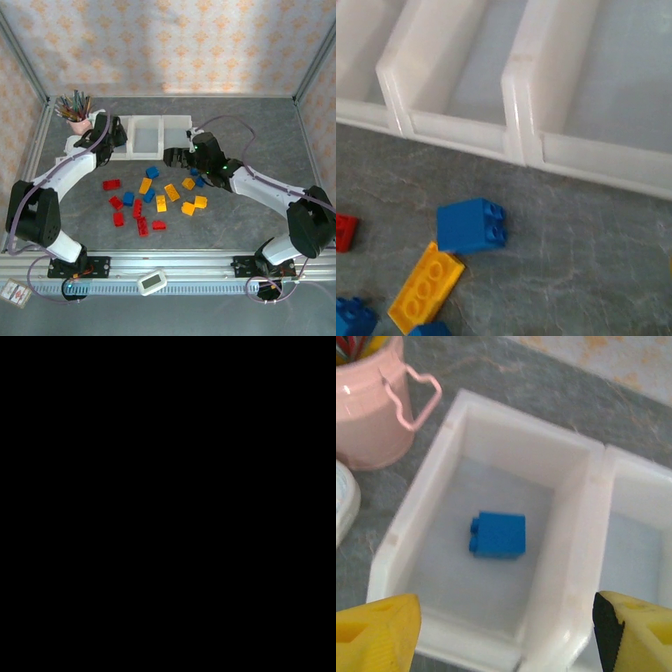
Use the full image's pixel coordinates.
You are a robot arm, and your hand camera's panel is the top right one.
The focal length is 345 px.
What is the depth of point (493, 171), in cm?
28.5
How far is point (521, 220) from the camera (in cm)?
25.7
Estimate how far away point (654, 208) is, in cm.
22.1
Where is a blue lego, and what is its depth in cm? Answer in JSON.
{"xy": [471, 225], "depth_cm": 23.9}
